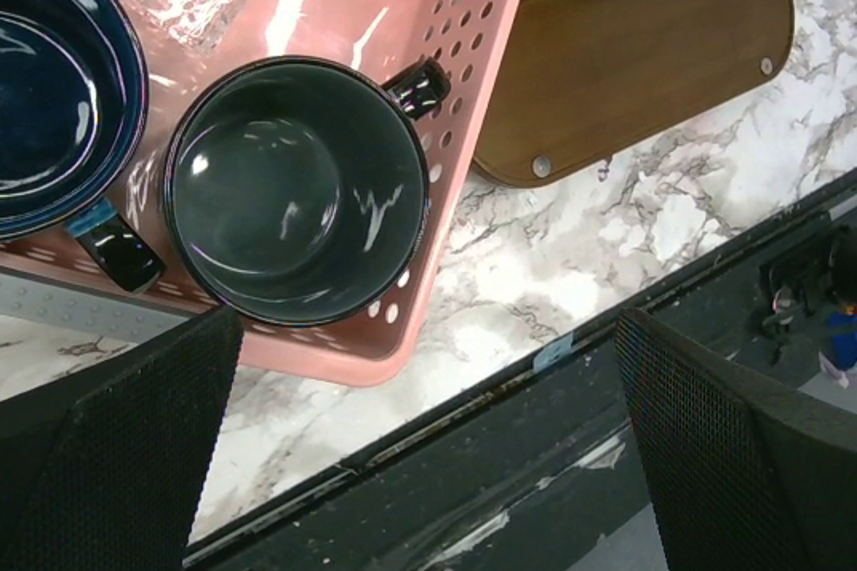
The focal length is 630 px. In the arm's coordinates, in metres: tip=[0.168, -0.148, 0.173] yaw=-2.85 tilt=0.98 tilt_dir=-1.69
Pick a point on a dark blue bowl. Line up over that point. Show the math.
Dark blue bowl: pixel (18, 90)
Where the gripper would land: (290, 287)
Gap right in the image ~ -0.091 m
Gap up in the image ~ 0.074 m
Image right, in the arm's axes = (cos(yaw), sin(yaw)) = (cos(-2.85), sin(-2.85)) = (-0.958, -0.287)
Image up, in the arm's axes = (-sin(yaw), cos(yaw)) = (0.287, -0.958)
Move = gap right * image right + gap up * image up = -0.091 * (-0.958, -0.287) + 0.074 * (0.287, -0.958) = (0.108, -0.045) m
Target = tip + move = (0.168, -0.148) + (0.108, -0.045) = (0.276, -0.193) m
Length of the move = sqrt(0.108**2 + (-0.045)**2) = 0.117 m
Lined up before the move (within 0.02 m)? 0.117 >= 0.02, so no
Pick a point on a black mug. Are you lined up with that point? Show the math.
Black mug: pixel (293, 189)
Where the gripper would land: (290, 287)
Gap right in the image ~ 0.012 m
Gap up in the image ~ 0.041 m
Image right, in the arm's axes = (cos(yaw), sin(yaw)) = (cos(-2.85), sin(-2.85)) = (-0.958, -0.287)
Image up, in the arm's axes = (-sin(yaw), cos(yaw)) = (0.287, -0.958)
Move = gap right * image right + gap up * image up = 0.012 * (-0.958, -0.287) + 0.041 * (0.287, -0.958) = (0.000, -0.043) m
Target = tip + move = (0.168, -0.148) + (0.000, -0.043) = (0.168, -0.191) m
Length of the move = sqrt(0.000**2 + (-0.043)**2) = 0.043 m
Lined up (within 0.02 m)? 0.043 >= 0.02, so no
